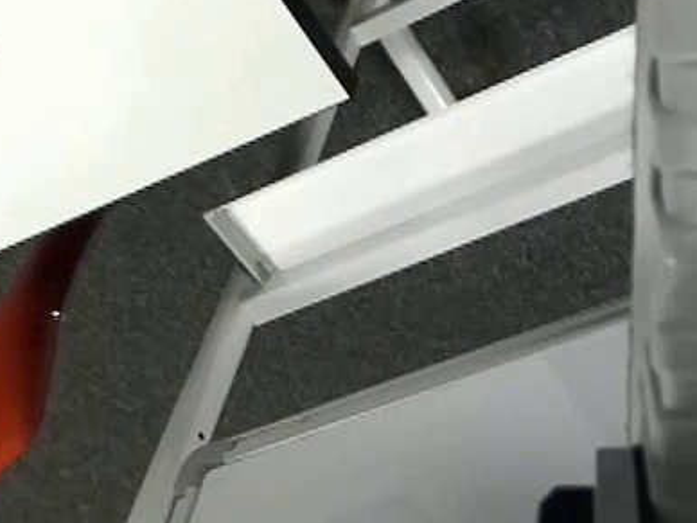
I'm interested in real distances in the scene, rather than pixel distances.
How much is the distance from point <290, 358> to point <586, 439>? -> Close to 1.40 m.
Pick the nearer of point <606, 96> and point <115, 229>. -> Point <606, 96>, by the look of it.
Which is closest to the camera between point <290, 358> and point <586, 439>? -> Going with point <586, 439>.
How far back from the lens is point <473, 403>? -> Close to 0.75 m.
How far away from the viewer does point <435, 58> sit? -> The camera is 1.67 m from point <435, 58>.
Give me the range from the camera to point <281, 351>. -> It's 2.04 m away.
